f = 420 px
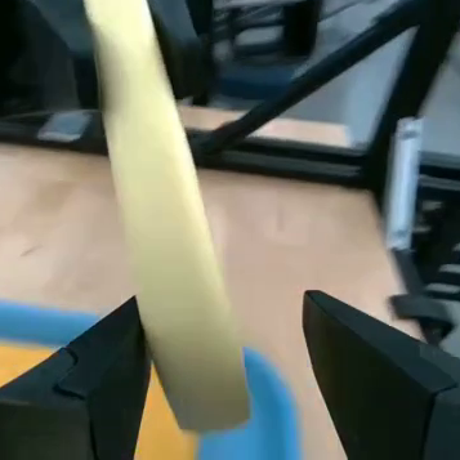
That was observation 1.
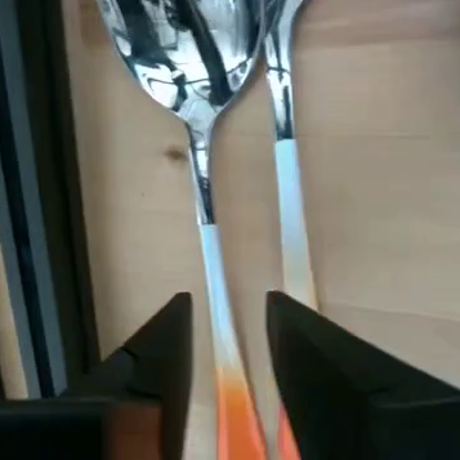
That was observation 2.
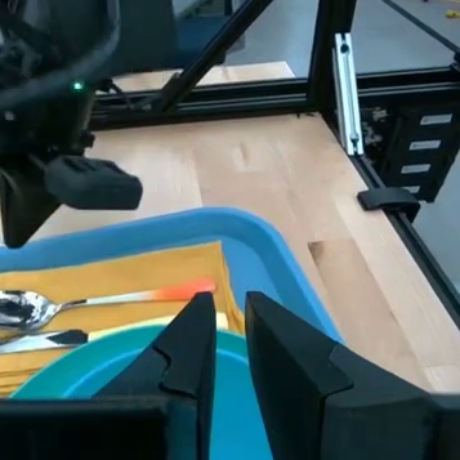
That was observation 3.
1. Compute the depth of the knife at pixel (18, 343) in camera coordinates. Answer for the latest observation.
That's 33.1 cm.
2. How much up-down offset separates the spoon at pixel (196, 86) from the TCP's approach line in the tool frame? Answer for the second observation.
Moving 5.4 cm up aligns it.
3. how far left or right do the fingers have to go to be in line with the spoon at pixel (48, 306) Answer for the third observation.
About 12.8 cm left, I think.
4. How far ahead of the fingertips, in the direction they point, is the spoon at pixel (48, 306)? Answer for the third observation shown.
Approximately 21.3 cm.
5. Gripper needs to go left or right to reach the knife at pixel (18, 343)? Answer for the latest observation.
The answer is left.
